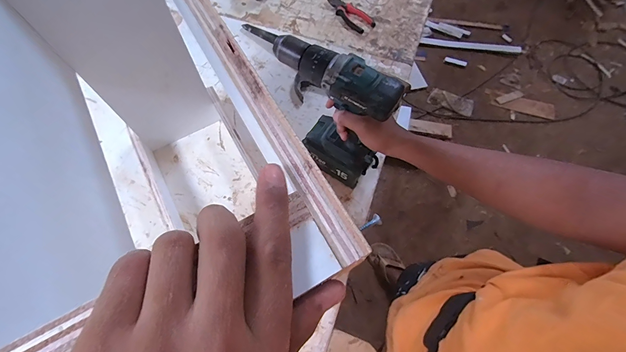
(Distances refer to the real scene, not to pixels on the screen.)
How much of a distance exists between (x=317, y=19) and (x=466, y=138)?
113.6 cm

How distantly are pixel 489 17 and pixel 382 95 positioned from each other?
204.3 cm

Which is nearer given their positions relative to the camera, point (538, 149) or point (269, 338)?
point (269, 338)

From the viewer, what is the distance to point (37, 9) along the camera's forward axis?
373mm

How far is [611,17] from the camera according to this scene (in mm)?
1985

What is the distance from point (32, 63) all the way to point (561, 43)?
2.505 m

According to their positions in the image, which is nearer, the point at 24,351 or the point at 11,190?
the point at 24,351

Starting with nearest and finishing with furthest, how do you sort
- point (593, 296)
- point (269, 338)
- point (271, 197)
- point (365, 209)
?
point (269, 338) < point (271, 197) < point (593, 296) < point (365, 209)

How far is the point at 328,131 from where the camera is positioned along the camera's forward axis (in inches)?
21.99

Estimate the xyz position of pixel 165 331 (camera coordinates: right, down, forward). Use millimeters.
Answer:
(-55, 58, 113)

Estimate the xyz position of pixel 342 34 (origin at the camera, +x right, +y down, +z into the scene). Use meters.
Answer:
(0.077, -0.381, 0.824)

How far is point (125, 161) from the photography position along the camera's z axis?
66.9 centimetres

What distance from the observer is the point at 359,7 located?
33.78 inches

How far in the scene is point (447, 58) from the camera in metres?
1.813

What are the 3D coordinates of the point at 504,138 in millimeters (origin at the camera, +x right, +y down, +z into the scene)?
(1015, -201, 1668)

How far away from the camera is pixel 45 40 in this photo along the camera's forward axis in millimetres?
391

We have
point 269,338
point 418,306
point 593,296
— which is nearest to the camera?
point 269,338

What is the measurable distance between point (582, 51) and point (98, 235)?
2.577m

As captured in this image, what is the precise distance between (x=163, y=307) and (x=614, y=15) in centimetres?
290.4

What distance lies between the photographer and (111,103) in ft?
1.727

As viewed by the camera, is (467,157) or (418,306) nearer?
(467,157)

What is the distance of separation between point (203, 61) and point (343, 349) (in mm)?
726

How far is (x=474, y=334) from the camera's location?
1.093 feet
